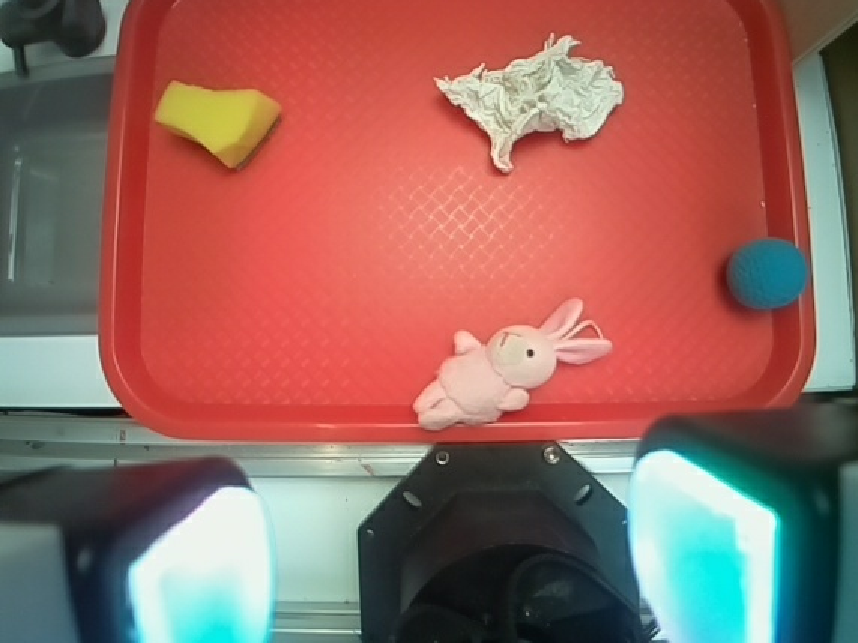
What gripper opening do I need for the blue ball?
4.3 centimetres.
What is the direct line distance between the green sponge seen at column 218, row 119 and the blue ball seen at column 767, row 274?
31.1 centimetres.
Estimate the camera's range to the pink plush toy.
25.3 centimetres.
